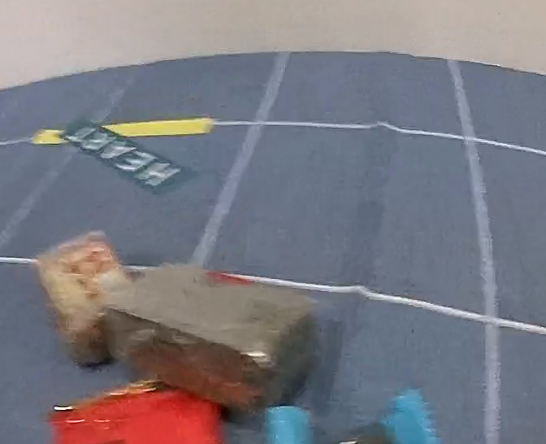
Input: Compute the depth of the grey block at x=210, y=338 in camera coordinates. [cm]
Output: 14.0 cm.
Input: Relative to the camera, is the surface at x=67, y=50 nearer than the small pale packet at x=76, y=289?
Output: Nope.
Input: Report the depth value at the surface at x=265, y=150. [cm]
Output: 27.6 cm.
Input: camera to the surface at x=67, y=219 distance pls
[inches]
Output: 10.1 in.
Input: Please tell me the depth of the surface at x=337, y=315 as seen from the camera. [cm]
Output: 18.4 cm.
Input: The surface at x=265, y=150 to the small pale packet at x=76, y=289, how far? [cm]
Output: 13.7 cm.
